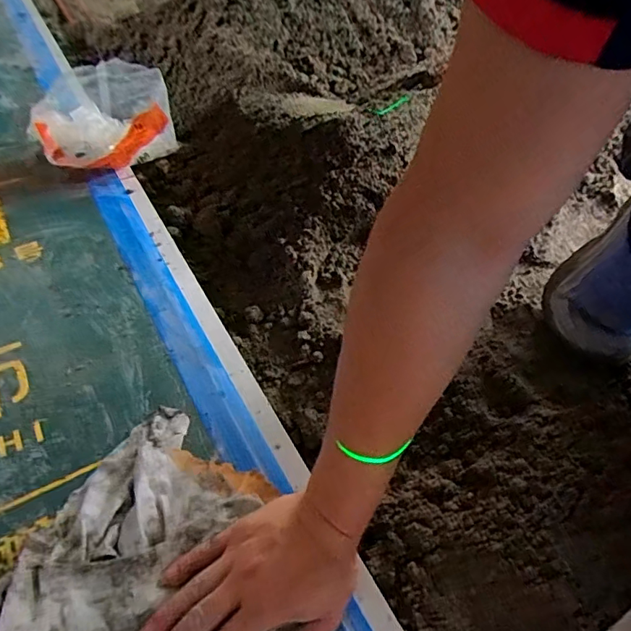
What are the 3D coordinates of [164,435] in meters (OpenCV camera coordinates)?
(-0.142, 0.113, 0.461)

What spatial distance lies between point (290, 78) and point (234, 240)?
0.372 meters

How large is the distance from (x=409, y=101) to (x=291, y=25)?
1.570 feet

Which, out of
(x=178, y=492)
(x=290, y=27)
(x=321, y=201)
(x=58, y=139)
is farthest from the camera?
(x=290, y=27)

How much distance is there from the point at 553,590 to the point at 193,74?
3.039ft

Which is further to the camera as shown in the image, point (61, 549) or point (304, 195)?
point (304, 195)

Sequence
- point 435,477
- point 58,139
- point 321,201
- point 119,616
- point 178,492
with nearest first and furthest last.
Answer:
point 119,616 → point 178,492 → point 435,477 → point 321,201 → point 58,139

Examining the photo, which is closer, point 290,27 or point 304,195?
point 304,195

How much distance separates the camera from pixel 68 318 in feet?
1.804

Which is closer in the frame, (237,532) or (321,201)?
(237,532)

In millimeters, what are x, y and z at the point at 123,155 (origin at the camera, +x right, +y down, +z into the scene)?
(-281, -234, 715)

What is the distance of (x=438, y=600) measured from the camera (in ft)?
1.300

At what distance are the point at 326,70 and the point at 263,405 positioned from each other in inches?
32.44

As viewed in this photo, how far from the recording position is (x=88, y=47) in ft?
3.334

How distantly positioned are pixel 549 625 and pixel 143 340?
1.498 ft

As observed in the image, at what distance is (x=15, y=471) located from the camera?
1.436ft

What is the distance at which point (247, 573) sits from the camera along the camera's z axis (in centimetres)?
35.8

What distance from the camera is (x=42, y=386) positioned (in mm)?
495

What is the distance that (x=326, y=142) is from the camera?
65.1 cm

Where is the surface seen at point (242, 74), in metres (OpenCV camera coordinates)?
(-0.122, -0.403, 0.819)

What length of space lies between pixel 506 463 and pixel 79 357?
0.450 metres

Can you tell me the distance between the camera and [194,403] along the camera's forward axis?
1.608 ft

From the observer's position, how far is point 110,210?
668 mm
